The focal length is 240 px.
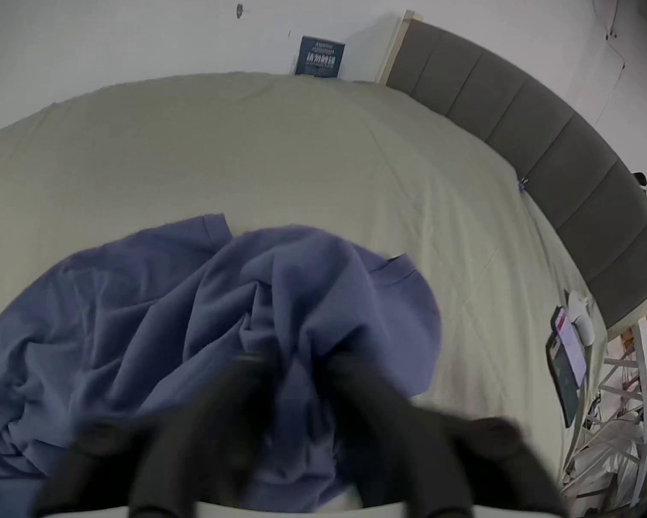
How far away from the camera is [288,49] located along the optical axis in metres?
0.585

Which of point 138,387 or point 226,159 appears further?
point 226,159

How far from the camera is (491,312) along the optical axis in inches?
10.31

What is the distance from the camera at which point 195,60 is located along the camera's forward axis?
1.554 feet

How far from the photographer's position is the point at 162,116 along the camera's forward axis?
0.990 feet

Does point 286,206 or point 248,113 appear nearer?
point 286,206

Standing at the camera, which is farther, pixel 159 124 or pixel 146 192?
pixel 159 124

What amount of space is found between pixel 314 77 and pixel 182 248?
27.37 inches

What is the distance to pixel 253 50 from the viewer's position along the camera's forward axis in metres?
0.540

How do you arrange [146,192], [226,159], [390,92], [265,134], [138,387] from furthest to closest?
[390,92] → [265,134] → [226,159] → [146,192] → [138,387]

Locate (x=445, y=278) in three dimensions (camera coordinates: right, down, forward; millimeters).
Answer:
(144, 26, 266)

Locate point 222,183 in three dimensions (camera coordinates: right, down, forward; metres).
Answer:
(-0.114, -0.085, 0.251)

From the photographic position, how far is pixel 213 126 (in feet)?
1.035

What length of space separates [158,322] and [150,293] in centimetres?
3.1

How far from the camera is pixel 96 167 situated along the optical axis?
0.676ft

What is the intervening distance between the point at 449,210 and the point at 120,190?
0.446 meters

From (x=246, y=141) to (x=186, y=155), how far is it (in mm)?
89

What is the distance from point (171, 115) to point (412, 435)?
0.476 m

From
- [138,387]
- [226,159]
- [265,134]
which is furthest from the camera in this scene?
[265,134]

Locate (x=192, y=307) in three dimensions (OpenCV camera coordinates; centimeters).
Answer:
(-9.1, 3.6, 15.4)

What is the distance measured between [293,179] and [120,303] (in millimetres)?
231

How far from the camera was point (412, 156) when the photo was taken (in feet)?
1.347

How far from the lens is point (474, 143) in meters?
0.542
